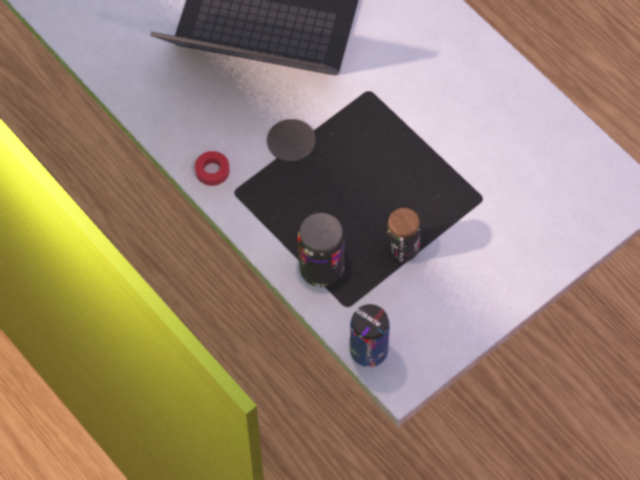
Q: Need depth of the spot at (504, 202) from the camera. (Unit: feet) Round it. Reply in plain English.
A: The camera's distance to the spot at (504, 202) comes out to 11 ft.
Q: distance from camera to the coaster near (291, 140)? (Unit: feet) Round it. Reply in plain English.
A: From the viewpoint of this photo, the coaster near (291, 140) is 12 ft away.
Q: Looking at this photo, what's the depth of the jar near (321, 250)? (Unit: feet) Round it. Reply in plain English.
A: The camera sees the jar near (321, 250) at a depth of 11 ft.
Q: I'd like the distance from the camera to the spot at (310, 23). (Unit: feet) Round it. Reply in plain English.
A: The scene depth at the spot at (310, 23) is 12 ft.
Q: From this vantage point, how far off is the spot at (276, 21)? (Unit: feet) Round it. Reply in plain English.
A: From the viewpoint of this photo, the spot at (276, 21) is 12 ft away.
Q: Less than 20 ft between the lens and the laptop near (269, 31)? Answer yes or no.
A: Yes
